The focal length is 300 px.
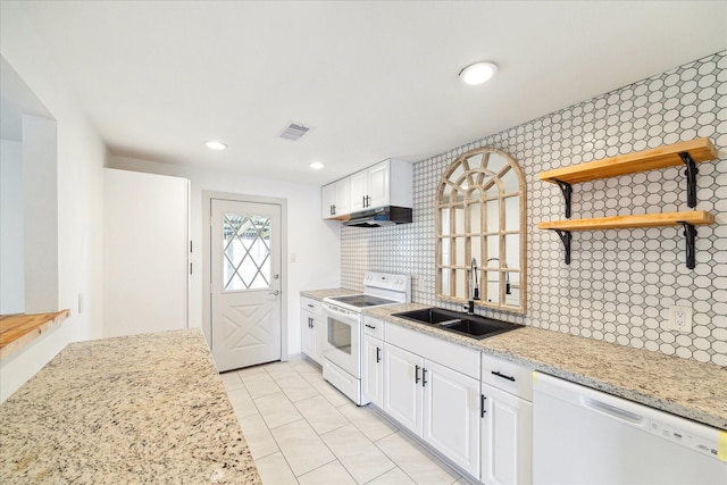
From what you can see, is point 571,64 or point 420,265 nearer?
point 571,64

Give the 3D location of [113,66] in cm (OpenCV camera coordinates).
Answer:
(-120, -84, 142)

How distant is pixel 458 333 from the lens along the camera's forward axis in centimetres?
187

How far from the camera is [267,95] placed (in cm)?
170

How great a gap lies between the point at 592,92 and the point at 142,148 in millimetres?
3316

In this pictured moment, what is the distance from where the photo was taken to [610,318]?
5.34 ft

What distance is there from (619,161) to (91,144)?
3.13m

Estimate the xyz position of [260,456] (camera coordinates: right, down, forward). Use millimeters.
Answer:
(-706, 1467, 2033)

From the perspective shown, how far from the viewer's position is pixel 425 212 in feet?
9.29

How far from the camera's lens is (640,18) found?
113 cm

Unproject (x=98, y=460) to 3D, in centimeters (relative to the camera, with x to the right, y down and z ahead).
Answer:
(-57, 47, 64)

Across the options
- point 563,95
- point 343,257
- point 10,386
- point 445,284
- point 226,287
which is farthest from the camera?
point 343,257

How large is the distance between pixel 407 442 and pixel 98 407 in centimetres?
196

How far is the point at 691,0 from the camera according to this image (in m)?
1.05

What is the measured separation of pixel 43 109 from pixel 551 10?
2.10 meters

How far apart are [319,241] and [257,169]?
1.23 m

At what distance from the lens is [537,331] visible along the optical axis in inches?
73.7

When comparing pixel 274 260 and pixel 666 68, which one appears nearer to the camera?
pixel 666 68

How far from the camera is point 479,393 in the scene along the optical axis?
5.45ft

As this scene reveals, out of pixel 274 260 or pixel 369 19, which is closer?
pixel 369 19

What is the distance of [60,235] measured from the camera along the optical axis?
4.58 ft

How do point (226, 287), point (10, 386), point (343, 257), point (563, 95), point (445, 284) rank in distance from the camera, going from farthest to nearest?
point (343, 257) > point (226, 287) > point (445, 284) > point (563, 95) > point (10, 386)

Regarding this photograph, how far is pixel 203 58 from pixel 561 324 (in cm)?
242
